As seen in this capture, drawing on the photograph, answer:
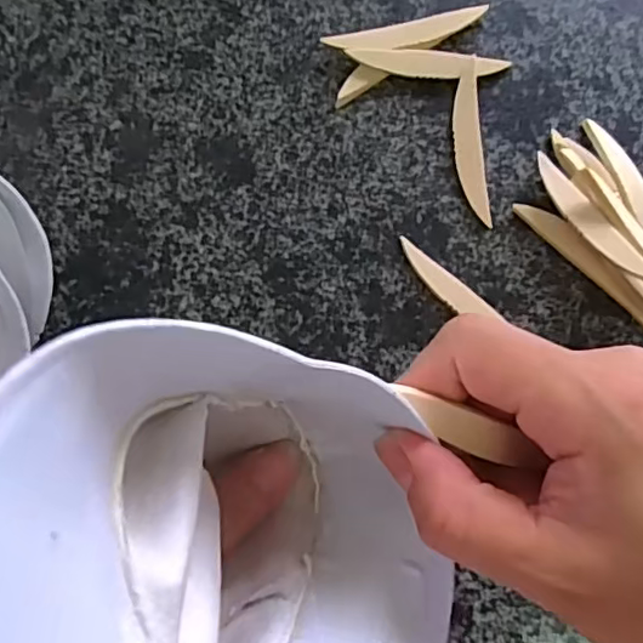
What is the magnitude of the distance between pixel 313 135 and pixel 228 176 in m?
0.05

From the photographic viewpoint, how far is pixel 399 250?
0.33 meters

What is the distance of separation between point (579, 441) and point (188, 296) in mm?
215

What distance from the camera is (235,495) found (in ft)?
0.73

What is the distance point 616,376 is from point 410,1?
0.26m

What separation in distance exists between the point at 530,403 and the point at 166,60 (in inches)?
10.99

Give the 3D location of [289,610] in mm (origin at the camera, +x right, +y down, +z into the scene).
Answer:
(-9, 81, 193)

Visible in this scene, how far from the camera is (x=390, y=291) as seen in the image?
0.33 m

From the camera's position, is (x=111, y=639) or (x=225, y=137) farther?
(x=225, y=137)

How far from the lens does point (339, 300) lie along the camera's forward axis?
32.6 centimetres

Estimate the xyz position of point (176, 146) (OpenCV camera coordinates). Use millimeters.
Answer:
(-74, -90, 347)

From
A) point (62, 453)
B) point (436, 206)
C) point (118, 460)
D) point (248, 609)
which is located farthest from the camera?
point (436, 206)

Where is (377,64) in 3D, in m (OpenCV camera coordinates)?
(0.029, -0.130, 0.338)

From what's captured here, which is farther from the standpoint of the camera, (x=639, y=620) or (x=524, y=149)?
(x=524, y=149)

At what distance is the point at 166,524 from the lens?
14.7 centimetres

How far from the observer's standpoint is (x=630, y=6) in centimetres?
34.2

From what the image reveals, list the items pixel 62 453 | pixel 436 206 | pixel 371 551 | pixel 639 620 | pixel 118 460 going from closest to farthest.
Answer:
1. pixel 62 453
2. pixel 118 460
3. pixel 639 620
4. pixel 371 551
5. pixel 436 206

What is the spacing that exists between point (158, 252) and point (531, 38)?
22.0 cm

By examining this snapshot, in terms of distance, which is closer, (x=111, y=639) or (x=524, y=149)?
(x=111, y=639)

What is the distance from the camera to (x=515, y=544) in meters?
0.17

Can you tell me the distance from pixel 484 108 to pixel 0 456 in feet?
0.98

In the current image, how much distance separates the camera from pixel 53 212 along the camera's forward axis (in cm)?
34.4

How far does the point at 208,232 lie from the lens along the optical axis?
33.7 centimetres
